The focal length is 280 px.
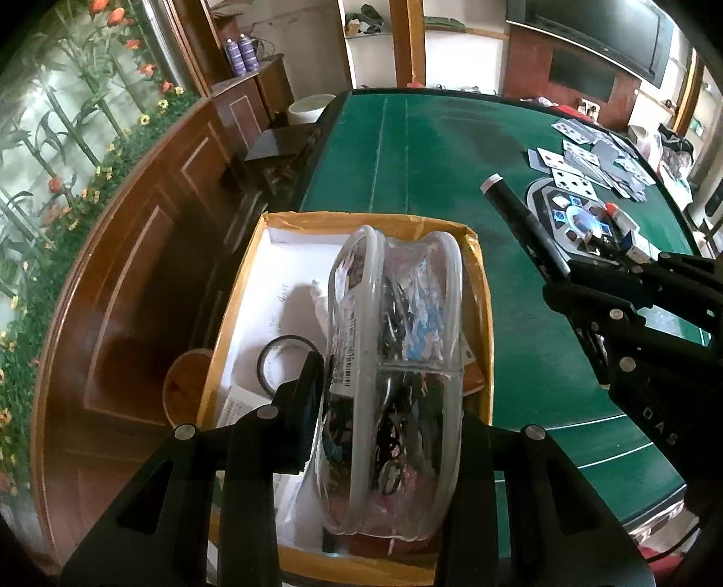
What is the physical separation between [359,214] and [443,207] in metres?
0.126

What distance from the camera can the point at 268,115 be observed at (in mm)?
1153

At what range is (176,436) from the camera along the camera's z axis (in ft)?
0.204

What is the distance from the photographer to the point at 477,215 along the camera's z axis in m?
0.314

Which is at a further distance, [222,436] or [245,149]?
[245,149]

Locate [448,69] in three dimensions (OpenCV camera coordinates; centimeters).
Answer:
(50.1, -125.3, 111.2)

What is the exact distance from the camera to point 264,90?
1033 millimetres

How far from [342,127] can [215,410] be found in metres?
0.489

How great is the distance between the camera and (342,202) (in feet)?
1.138

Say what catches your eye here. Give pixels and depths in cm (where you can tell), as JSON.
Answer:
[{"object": "open cardboard box", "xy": [482, 289], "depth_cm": 21.9}, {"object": "clear zip pouch", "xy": [398, 370]}, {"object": "tape ring", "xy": [283, 357]}]

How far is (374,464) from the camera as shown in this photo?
0.067 meters

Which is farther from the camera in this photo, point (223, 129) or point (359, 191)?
point (223, 129)

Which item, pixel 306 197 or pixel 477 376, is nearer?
pixel 477 376

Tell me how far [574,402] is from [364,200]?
1.108 feet

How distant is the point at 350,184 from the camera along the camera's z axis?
36.3 centimetres

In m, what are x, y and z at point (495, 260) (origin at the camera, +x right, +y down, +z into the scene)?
(0.150, -0.038, 0.280)

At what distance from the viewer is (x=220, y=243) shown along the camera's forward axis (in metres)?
1.123

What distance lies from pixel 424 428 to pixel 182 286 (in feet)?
3.501
